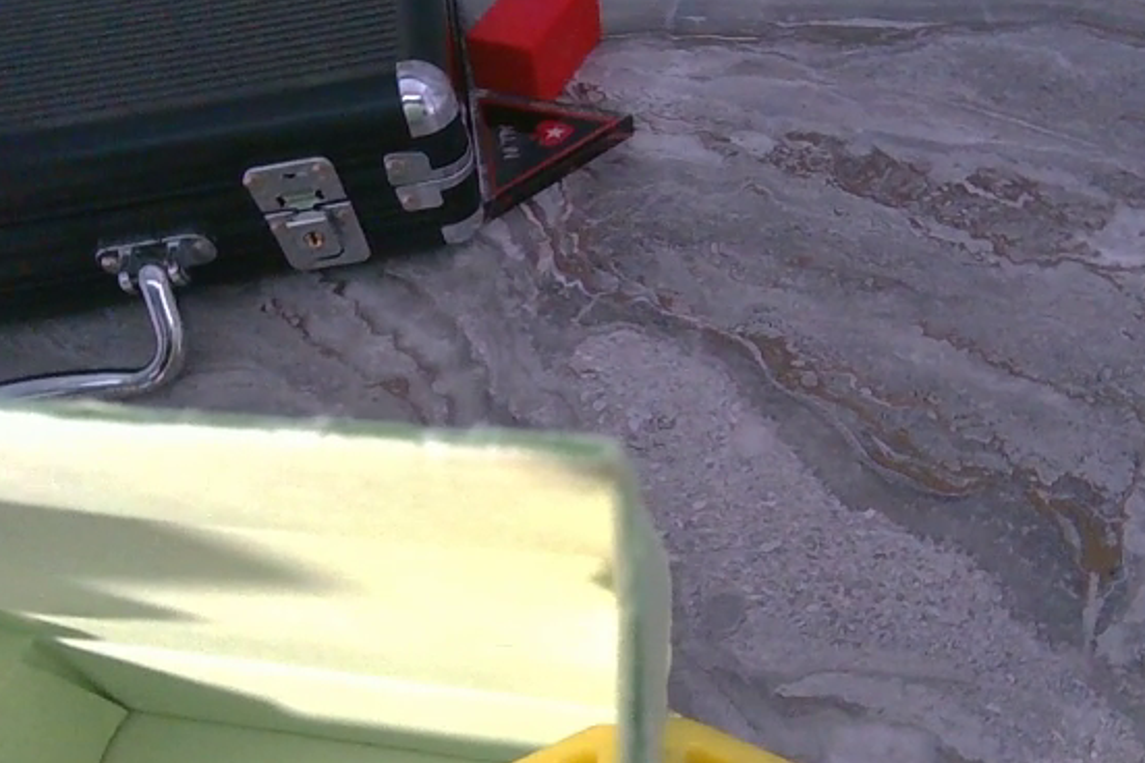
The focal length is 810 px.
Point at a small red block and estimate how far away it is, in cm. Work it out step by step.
Location: (529, 44)
Opposite edges: (499, 0), (582, 62)
Apparent size = sqrt((582 - 499)^2 + (62 - 0)^2) = 104 px
Physical size: about 4.0 cm
Depth = focal length * physical size / apparent size = 810 * 4.0 / 104 = 31.2 cm
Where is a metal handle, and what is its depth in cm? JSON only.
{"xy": [164, 365], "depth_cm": 25.3}
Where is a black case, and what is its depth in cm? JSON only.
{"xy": [229, 119], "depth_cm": 23.1}
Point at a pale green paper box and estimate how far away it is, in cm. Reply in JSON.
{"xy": [252, 635], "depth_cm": 13.9}
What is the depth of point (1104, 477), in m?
0.226
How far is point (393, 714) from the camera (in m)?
0.170
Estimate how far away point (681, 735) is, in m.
0.086
